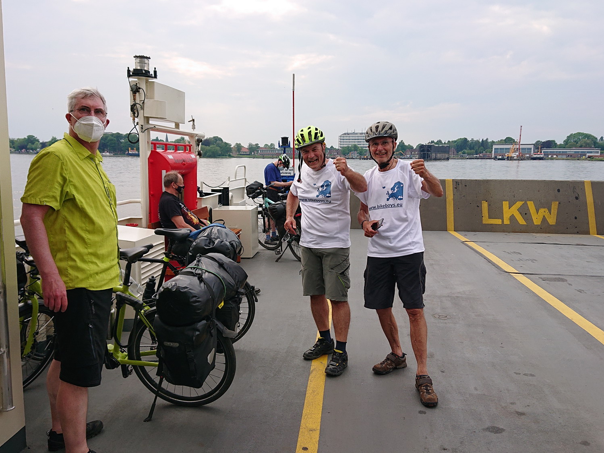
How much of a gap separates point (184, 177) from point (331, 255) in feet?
12.9

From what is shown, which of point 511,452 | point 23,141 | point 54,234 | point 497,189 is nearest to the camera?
point 54,234

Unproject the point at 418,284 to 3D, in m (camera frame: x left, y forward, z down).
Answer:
(-0.84, 3.61, 0.42)

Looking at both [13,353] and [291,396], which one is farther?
[291,396]

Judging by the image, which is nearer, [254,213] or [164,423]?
[164,423]

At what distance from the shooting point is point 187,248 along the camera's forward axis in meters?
4.11

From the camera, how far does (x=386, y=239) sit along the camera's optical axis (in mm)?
3687

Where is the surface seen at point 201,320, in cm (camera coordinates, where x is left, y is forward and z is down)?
(58, 287, 54)

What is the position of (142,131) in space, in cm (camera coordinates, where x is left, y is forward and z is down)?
(218, 674, -130)

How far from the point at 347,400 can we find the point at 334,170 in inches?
69.1

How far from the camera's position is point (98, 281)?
8.23 feet

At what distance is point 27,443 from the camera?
289 cm

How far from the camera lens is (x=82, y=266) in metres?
2.44

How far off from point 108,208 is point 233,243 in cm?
134

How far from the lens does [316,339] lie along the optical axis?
4.64 meters

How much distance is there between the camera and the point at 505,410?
132 inches

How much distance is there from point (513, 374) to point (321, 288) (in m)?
1.62

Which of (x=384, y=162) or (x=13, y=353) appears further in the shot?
(x=384, y=162)

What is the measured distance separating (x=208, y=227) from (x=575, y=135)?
1380 inches

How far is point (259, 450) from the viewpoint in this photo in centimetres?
287

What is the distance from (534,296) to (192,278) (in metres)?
4.63

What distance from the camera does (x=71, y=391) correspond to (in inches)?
99.9

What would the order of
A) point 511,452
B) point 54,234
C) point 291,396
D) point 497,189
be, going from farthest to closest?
point 497,189, point 291,396, point 511,452, point 54,234
